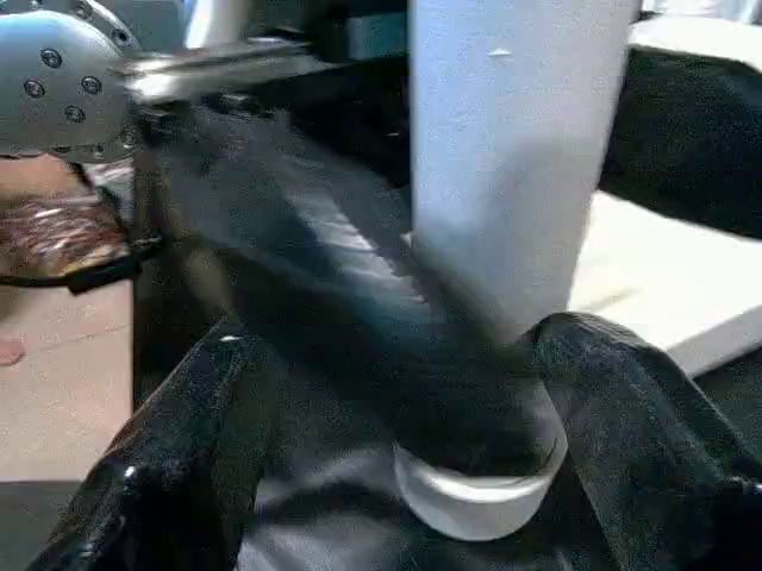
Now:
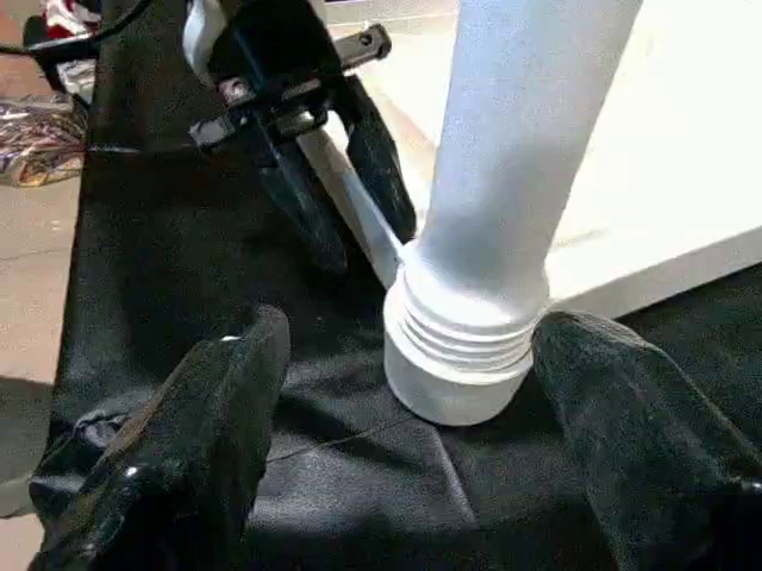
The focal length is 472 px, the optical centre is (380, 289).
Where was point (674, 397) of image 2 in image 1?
on the gripper
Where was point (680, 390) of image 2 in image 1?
on the gripper
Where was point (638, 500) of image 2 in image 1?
on the gripper
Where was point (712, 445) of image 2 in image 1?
on the gripper
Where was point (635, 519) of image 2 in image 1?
on the gripper
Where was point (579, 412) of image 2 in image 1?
on the gripper
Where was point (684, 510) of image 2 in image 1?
on the gripper
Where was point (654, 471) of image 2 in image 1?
on the gripper
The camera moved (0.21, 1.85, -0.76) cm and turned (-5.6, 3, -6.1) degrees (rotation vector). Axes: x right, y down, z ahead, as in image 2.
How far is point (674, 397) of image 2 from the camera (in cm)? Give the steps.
In image 1: it moves with the camera, so can't triangulate
Depth by eye ≈ 6.9 cm
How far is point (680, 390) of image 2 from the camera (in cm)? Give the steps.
In image 1: it moves with the camera, so can't triangulate
Depth by eye ≈ 7.0 cm
